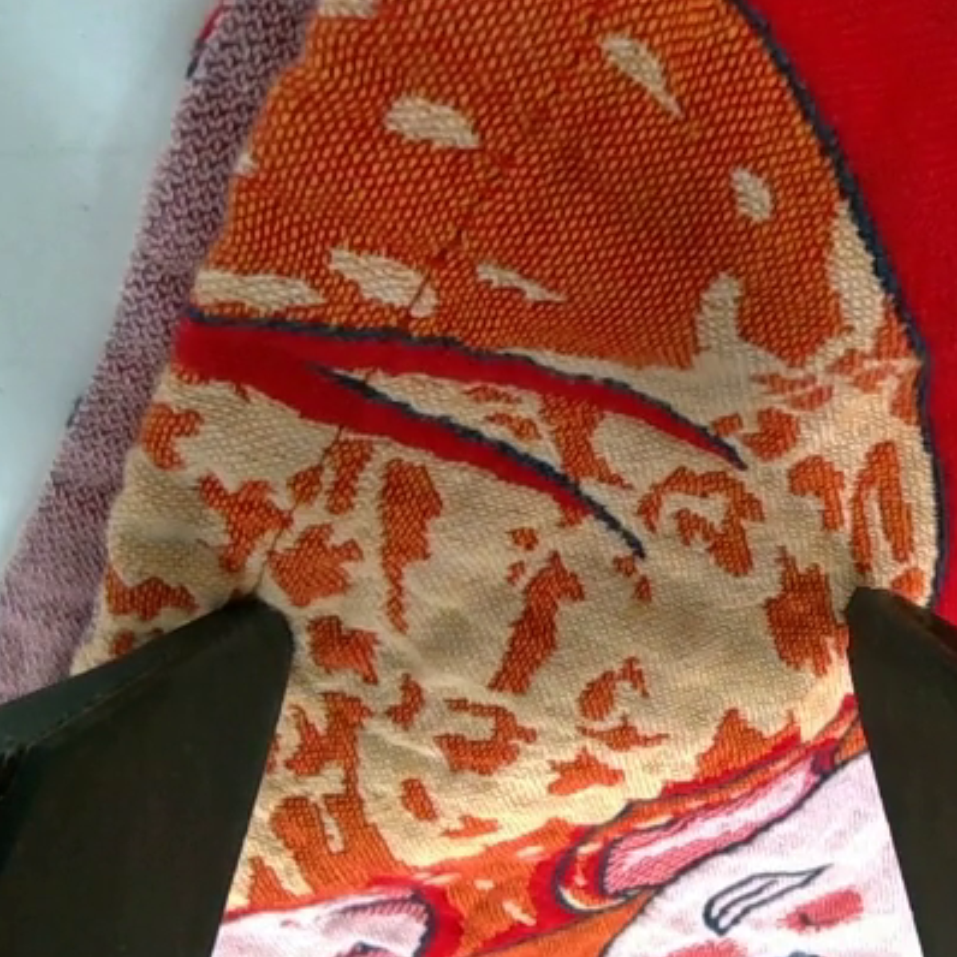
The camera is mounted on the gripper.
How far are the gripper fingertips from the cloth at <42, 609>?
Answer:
2.9 in.
